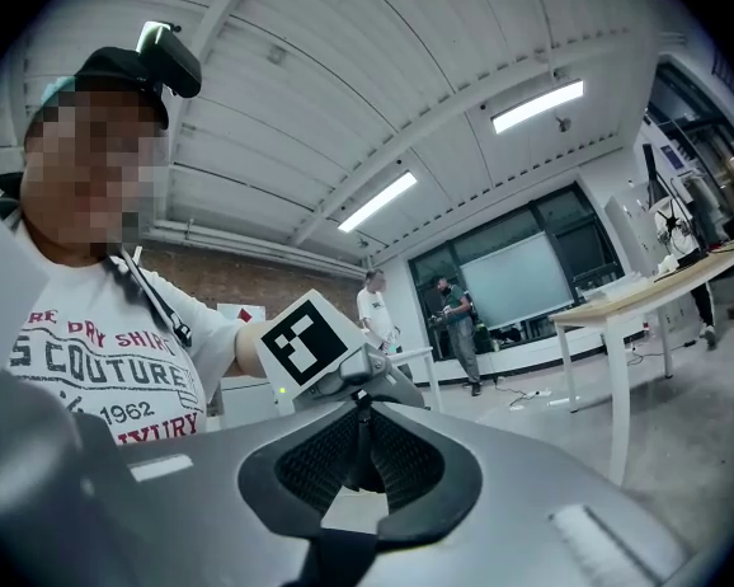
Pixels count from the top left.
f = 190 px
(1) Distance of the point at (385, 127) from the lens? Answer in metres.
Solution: 1.70 m
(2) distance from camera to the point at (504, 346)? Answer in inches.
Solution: 101 in
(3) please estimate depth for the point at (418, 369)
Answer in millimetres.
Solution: 3279 mm
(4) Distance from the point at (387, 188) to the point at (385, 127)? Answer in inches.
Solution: 27 in
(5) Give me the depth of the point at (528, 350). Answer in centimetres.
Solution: 226 cm
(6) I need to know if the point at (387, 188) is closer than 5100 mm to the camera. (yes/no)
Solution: Yes
